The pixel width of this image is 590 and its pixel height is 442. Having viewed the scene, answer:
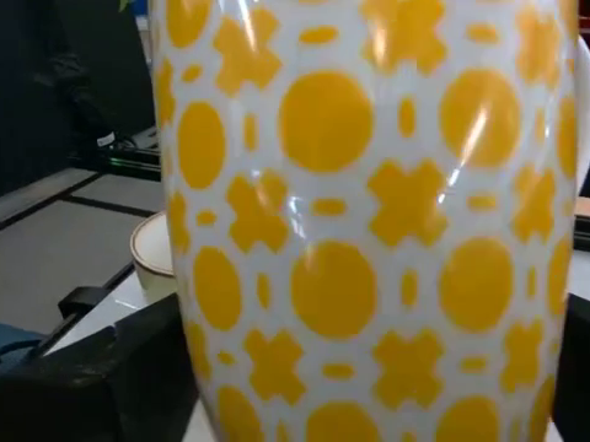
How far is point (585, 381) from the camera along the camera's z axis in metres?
0.072

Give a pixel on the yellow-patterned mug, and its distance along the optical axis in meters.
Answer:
(374,221), 0.054 meters

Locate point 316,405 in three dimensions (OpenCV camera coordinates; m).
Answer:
(0.003, 0.028, 0.060)

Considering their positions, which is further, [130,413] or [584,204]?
[584,204]

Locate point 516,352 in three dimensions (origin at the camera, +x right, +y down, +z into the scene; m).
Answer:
(0.034, 0.020, 0.058)

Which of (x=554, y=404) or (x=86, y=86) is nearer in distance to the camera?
(x=554, y=404)

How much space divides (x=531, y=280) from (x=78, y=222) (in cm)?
246.9

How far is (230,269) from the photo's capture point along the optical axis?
0.201 feet

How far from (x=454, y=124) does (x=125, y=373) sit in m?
0.063

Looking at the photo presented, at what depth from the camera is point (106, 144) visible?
0.685 meters

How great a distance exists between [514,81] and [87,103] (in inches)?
27.09

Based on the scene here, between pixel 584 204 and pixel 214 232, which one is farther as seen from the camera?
pixel 584 204

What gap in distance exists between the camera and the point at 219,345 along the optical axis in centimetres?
6.5

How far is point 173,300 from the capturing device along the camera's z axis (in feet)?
0.292

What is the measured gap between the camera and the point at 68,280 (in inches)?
70.31

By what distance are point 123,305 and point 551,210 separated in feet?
1.355

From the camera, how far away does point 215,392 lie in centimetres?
6.8

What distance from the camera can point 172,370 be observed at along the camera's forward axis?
0.080m
